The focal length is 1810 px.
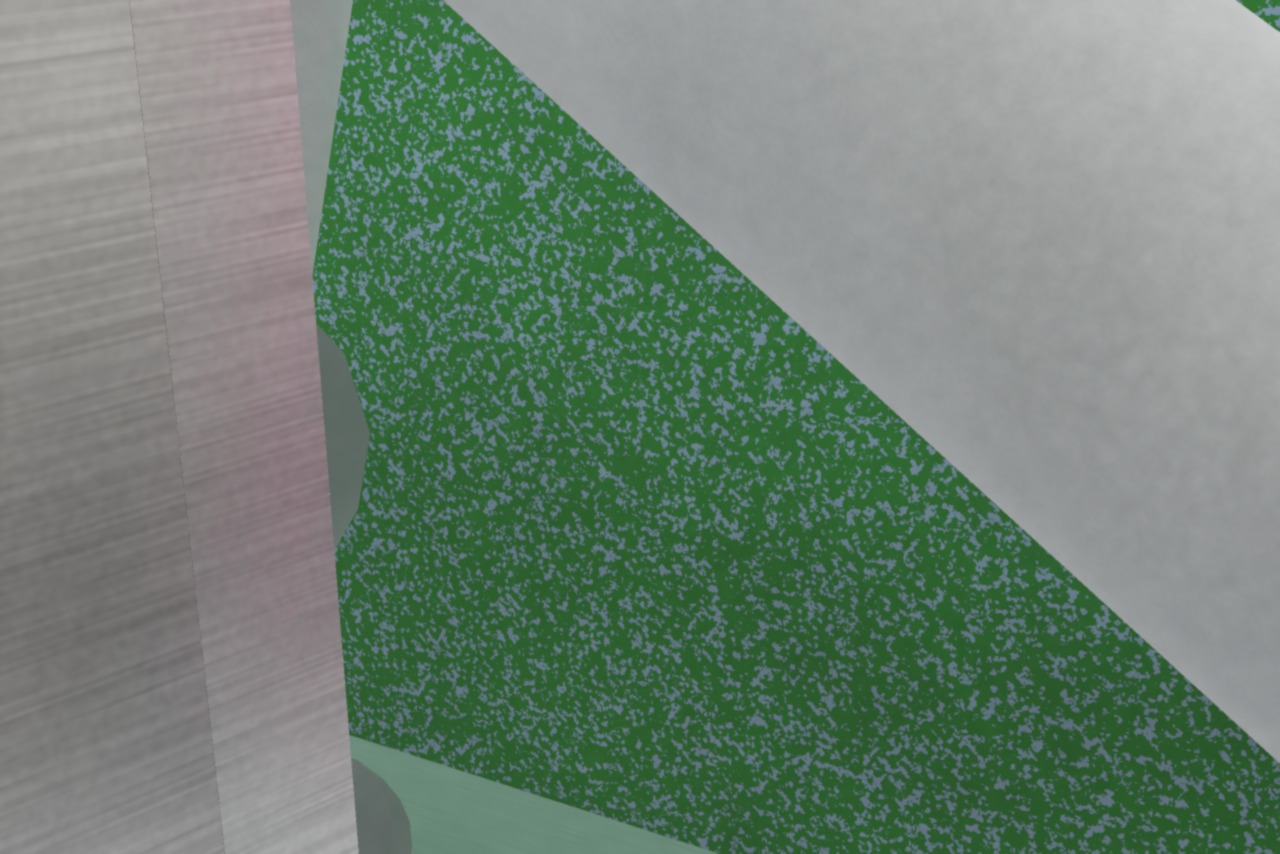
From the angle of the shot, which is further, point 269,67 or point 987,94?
point 987,94

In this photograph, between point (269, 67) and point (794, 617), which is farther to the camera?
point (794, 617)

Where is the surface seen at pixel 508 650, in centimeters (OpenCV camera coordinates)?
(-4.8, 8.2, 66.7)

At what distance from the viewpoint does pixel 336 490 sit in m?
0.369

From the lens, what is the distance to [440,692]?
0.692 m

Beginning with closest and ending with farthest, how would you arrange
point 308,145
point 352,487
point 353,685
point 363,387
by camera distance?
1. point 308,145
2. point 352,487
3. point 363,387
4. point 353,685

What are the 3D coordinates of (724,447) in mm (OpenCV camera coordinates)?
(27, 7, 590)

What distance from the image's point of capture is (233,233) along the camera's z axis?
0.421ft

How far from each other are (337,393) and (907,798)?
29.5 centimetres

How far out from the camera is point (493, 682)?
676mm

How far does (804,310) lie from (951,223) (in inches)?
1.19

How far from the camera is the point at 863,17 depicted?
0.205 metres

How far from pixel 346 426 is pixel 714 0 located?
188 millimetres

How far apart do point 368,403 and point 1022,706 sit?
0.846 ft

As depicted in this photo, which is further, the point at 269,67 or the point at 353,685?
the point at 353,685

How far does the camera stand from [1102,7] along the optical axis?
20.1 centimetres

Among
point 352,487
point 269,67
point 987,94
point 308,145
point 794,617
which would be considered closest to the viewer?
point 269,67

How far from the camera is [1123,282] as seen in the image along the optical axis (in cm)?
19.1

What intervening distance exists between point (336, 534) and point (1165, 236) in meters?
0.229

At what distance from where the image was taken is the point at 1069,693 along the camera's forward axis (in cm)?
55.4

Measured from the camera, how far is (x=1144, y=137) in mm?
193

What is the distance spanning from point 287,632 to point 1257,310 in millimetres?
105

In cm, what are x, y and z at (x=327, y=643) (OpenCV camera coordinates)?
(-2.5, 1.7, 14.4)
